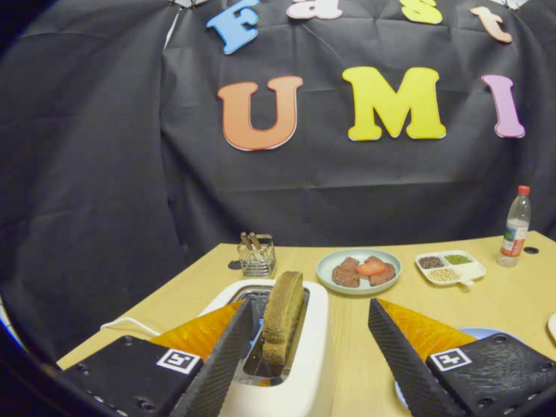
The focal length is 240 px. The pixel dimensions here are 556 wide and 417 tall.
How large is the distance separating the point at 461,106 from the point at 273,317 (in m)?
0.946

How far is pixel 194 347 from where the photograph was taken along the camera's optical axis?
85 millimetres

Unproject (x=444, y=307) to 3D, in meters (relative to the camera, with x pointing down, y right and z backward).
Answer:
(0.221, 0.300, -0.329)

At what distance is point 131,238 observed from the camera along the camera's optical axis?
2.463ft

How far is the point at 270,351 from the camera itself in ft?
0.443

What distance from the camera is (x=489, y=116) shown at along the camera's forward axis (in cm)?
55.3

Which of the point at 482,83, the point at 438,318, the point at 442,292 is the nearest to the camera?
the point at 438,318

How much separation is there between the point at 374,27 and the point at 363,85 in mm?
333

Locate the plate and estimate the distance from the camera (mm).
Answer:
(359, 271), 513 mm

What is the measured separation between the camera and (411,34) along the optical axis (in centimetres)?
56.8

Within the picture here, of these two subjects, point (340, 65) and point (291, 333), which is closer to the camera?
point (291, 333)

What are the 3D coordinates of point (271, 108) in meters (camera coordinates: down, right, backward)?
(-0.418, -0.035, -0.807)

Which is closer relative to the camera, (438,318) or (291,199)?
(438,318)

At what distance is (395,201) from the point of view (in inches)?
29.68

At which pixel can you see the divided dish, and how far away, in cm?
(450, 267), 43.9 cm

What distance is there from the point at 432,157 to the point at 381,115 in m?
0.246

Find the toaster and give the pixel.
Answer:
(288, 375)

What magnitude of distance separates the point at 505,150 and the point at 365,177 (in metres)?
0.604

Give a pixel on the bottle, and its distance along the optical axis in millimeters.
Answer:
[515,227], 348 millimeters

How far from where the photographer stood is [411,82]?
63.9 cm

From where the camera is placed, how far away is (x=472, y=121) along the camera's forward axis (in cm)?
59.2
